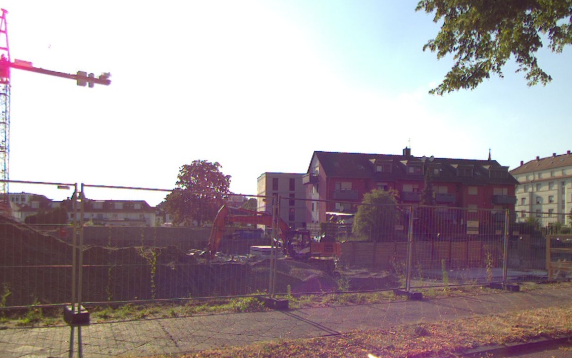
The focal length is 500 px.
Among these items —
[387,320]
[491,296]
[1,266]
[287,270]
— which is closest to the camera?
[387,320]

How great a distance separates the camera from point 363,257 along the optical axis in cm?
5423

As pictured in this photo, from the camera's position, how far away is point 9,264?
14.7 meters

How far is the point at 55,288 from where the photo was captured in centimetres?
1478

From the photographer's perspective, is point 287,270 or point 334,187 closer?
point 287,270

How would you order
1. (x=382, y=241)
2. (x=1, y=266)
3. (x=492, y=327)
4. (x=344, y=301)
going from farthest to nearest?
1. (x=382, y=241)
2. (x=1, y=266)
3. (x=344, y=301)
4. (x=492, y=327)

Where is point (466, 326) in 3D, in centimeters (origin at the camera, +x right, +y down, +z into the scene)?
(264, 207, 713)

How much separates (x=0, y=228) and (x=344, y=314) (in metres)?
12.7

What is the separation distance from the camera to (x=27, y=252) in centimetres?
1554

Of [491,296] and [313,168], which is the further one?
[313,168]

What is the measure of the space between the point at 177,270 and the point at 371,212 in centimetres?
4119

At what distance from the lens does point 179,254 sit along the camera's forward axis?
2133 cm

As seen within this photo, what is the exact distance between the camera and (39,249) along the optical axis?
629 inches

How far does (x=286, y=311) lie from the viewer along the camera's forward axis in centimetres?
810

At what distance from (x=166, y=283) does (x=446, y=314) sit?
11753 mm

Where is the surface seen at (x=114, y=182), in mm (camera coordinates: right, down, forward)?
(-2665, 63, 7740)

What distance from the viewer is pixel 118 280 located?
16.7 meters

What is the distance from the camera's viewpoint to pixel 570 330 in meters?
7.30

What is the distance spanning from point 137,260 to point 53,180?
10.8m

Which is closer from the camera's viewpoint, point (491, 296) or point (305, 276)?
point (491, 296)

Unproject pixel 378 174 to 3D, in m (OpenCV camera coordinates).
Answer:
(14.15, -0.61, 75.93)

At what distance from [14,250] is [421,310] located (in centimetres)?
1270

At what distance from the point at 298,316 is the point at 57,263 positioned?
11.2m
